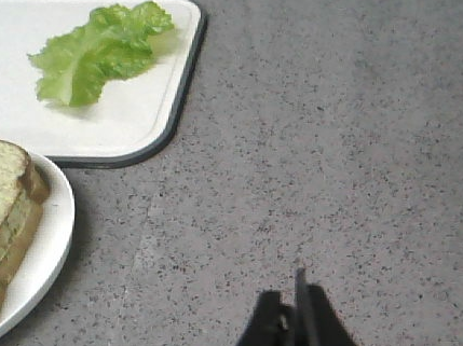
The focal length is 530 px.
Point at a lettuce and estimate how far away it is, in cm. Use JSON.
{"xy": [109, 49], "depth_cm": 47.9}
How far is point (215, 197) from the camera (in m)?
0.390
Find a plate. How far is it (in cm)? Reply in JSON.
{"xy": [44, 257], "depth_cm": 35.1}
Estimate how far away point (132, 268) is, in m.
0.352
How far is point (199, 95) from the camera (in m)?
0.468
